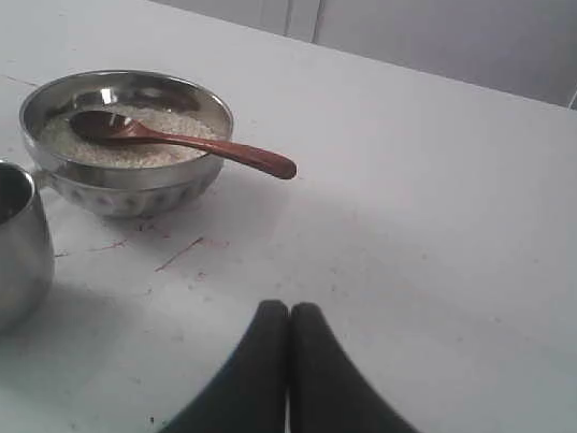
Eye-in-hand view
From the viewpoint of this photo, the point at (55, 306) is 12.9 inches away.
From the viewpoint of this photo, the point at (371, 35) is 41.2 inches away.
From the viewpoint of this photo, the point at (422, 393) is 12.3 inches away.
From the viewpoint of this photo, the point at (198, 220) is 16.1 inches away.
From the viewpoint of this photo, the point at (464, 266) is 16.0 inches away.
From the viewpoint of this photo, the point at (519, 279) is 15.8 inches away.
